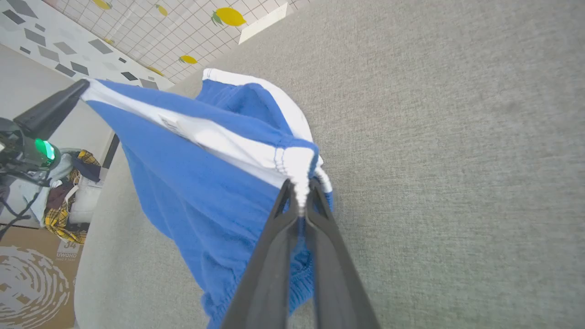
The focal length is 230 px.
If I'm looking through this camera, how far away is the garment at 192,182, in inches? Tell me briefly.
The garment at 192,182 is at a depth of 5.6 inches.

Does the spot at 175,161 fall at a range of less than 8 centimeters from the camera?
no

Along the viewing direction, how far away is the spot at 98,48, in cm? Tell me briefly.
Measured from the camera, the spot at 98,48 is 100.3 centimeters away.

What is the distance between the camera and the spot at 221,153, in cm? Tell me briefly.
Along the camera's viewing axis, the spot at 221,153 is 13.6 centimeters out.

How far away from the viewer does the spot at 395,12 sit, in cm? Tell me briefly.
From the lens, the spot at 395,12 is about 18.9 centimeters away.

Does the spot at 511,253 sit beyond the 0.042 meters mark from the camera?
yes

